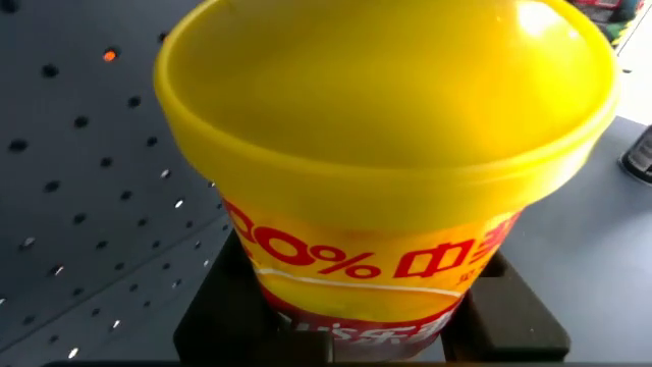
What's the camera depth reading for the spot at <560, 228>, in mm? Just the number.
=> 308
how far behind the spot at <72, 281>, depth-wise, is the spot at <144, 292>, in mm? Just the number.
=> 39
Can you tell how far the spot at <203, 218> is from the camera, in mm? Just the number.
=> 258
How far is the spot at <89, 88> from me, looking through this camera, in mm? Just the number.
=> 172
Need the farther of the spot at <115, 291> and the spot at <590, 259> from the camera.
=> spot at <590, 259>
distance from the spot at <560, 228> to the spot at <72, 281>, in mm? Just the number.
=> 394
